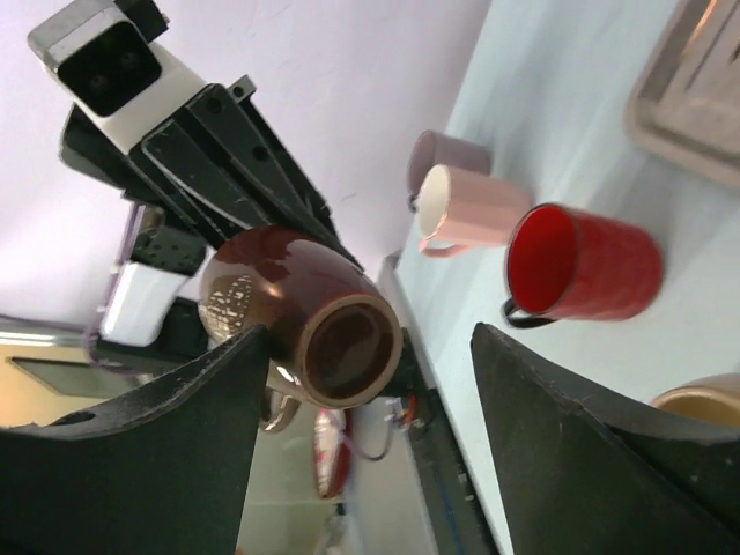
Which should a helper touch first if told to work through the objects from right to left in this photo, the tan mug located at (x=710, y=399) or the red mug located at (x=579, y=265)?
Answer: the tan mug
As a diptych made by cutting this image in two, which panel omits the red mug located at (x=579, y=265), left or right?
Answer: left
